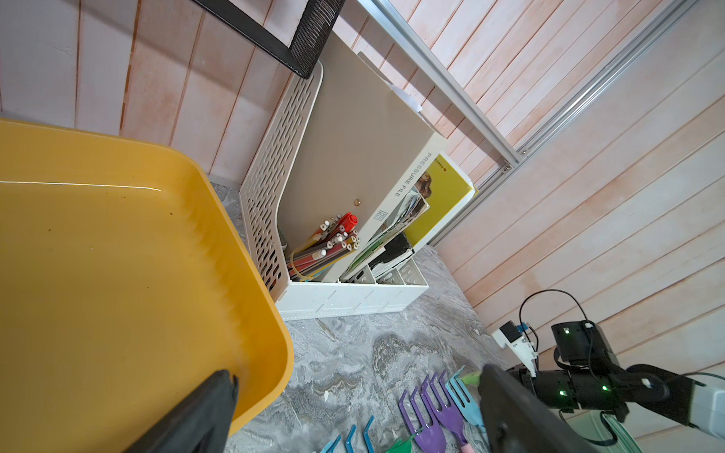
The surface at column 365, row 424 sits 34 cm from the camera.
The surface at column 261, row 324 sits 29 cm from the camera.
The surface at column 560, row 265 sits 70 cm from the camera.
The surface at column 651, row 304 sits 58 cm from the camera.
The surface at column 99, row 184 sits 33 cm from the camera.
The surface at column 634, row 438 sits 57 cm from the camera.
